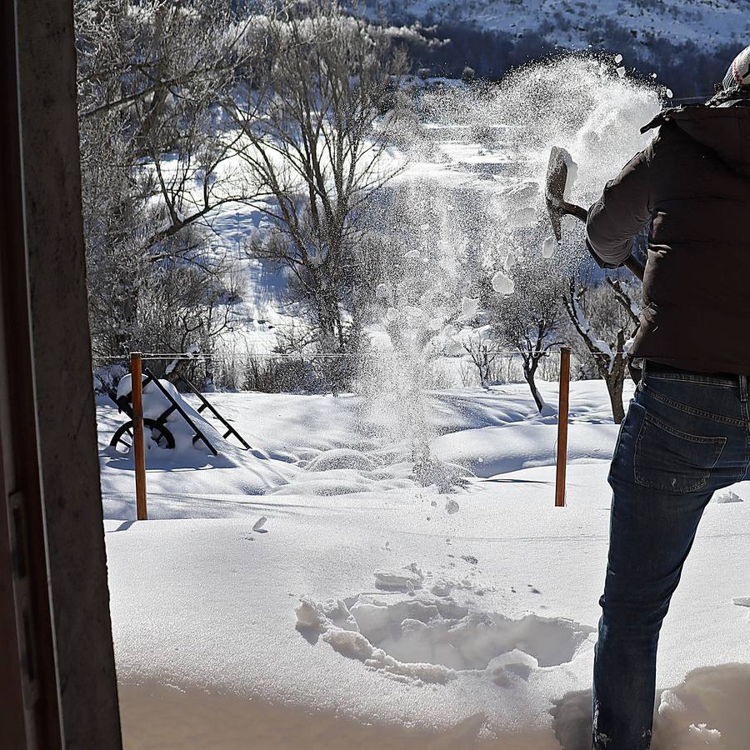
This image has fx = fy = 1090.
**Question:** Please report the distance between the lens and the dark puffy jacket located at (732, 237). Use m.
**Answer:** 2.73 m

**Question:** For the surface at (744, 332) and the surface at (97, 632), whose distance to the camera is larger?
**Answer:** the surface at (744, 332)

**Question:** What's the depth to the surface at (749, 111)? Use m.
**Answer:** 2.72 m

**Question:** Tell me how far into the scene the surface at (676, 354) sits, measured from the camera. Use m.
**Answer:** 2.72 m

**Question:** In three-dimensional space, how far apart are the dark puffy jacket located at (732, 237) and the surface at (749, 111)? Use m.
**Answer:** 0.32 m

